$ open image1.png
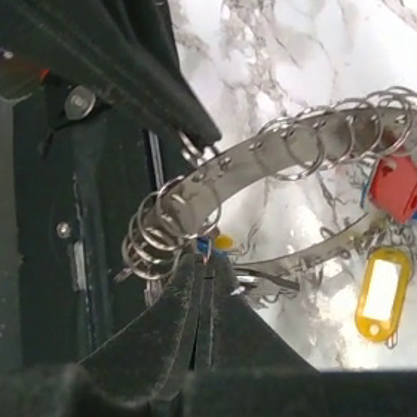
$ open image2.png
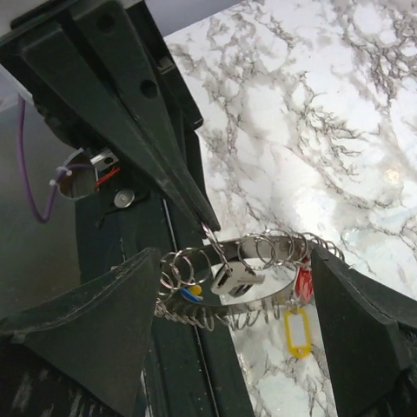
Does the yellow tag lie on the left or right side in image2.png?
right
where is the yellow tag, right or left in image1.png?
right
